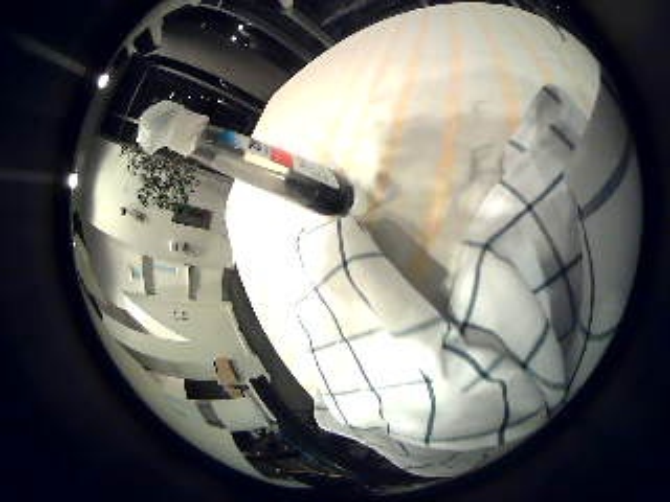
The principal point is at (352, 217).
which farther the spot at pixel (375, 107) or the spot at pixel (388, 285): The spot at pixel (375, 107).
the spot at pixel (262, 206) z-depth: 414 millimetres.
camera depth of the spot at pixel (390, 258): 153 millimetres.
